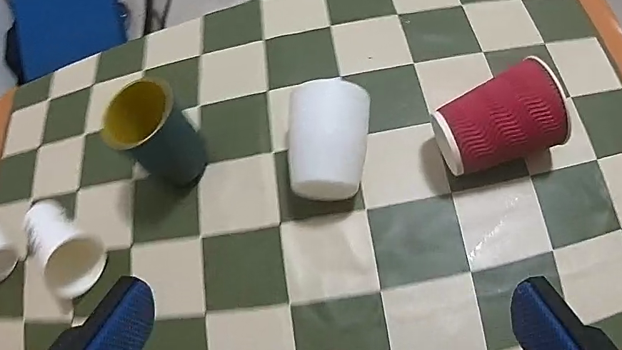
Knock the dark green cup at (160, 135) into the white cup at (328, 142): which way does the white cup at (328, 142) go on camera, left or right? right
Someone told to hand over the left one of the red ribbed paper cup at (503, 117) and the white cup at (328, 142), as seen in this photo, gives the red ribbed paper cup at (503, 117). Was that wrong? yes
Suppose a calibration error shifted a marker from the red ribbed paper cup at (503, 117) to the dark green cup at (160, 135). In which direction is the shift, right or left? left
